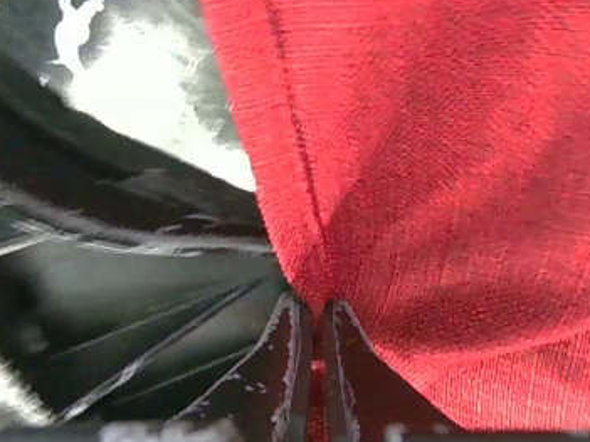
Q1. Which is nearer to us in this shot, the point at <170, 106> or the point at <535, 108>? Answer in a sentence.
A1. The point at <535, 108> is in front.

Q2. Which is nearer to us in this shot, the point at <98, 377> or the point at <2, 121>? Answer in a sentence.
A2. The point at <2, 121> is in front.

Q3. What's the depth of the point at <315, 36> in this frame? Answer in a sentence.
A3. It's roughly 0.119 m from the lens.

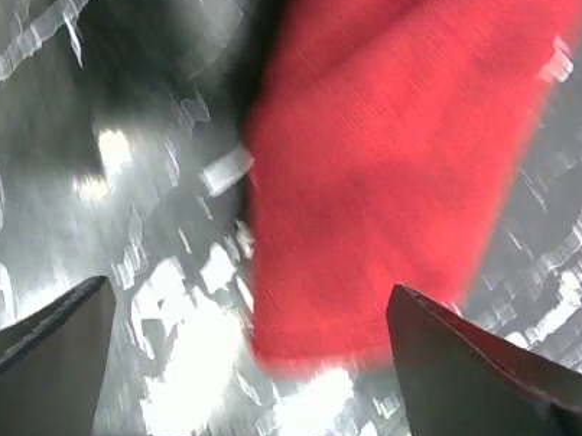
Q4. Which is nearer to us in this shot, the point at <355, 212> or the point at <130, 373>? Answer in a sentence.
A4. The point at <355, 212> is in front.

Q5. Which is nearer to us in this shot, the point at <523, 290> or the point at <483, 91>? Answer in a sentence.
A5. The point at <483, 91> is in front.

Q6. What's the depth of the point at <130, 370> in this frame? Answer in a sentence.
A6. It's roughly 0.213 m from the lens.

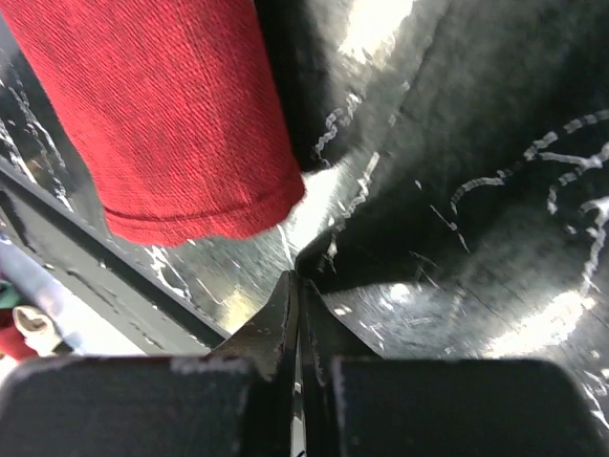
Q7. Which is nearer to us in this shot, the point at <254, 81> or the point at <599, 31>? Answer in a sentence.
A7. The point at <599, 31> is in front.

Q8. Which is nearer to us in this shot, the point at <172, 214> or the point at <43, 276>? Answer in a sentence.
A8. The point at <172, 214> is in front.

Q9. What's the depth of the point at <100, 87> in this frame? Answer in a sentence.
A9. It's roughly 0.102 m from the lens.

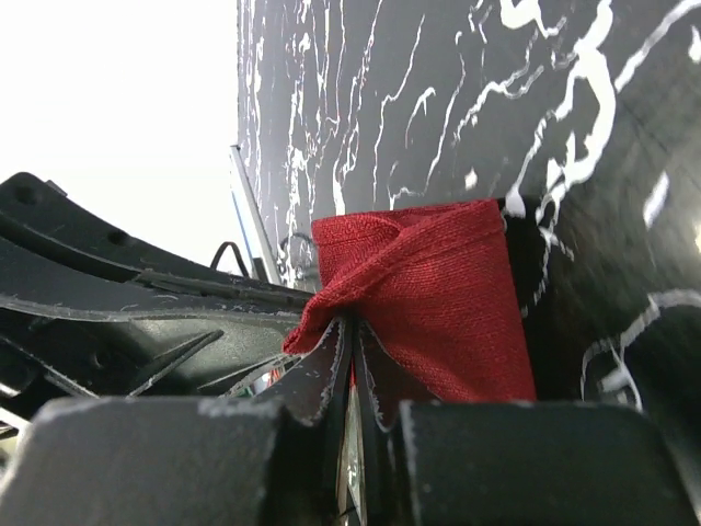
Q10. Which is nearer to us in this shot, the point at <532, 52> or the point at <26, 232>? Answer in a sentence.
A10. The point at <532, 52> is in front.

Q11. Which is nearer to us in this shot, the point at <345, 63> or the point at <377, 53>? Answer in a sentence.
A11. The point at <377, 53> is in front.

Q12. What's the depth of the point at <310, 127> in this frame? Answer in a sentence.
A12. It's roughly 0.279 m from the lens.

